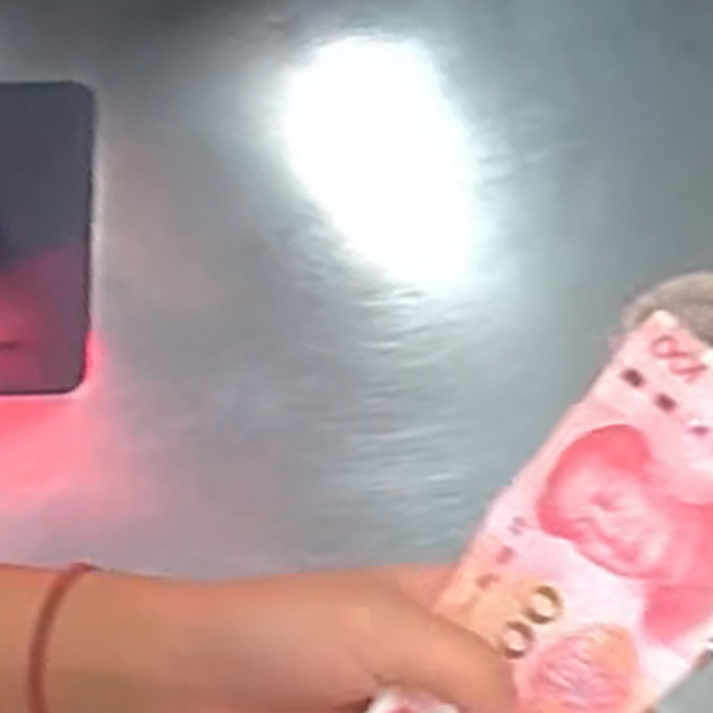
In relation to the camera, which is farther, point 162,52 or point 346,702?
point 162,52

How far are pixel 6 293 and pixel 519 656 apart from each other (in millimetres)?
427

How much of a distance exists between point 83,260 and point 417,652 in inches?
17.46

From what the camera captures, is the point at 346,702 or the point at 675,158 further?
the point at 675,158

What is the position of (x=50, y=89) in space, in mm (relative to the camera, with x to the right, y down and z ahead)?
(-172, -149, 795)

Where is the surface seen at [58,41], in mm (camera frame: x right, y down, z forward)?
(-178, -187, 849)

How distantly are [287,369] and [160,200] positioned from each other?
137mm

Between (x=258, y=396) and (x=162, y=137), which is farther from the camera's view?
(x=162, y=137)

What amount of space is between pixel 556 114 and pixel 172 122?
22.5cm

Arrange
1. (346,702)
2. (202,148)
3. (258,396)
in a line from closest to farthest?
(346,702) → (258,396) → (202,148)

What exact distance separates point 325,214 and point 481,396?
5.77 inches

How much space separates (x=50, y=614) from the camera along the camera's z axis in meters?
0.394

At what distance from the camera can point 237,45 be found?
845 millimetres

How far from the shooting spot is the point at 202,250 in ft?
2.507

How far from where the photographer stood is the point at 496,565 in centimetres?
37.3

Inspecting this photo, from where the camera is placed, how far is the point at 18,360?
709 millimetres

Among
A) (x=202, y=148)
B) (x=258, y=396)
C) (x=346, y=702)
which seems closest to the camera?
(x=346, y=702)

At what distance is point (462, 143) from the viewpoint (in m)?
0.805

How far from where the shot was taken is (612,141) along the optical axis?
0.814 metres

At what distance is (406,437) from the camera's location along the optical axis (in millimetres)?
702

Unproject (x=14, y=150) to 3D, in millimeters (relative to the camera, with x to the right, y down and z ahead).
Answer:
(-183, -109, 755)

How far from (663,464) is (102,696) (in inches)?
6.74

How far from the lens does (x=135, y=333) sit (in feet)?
2.366
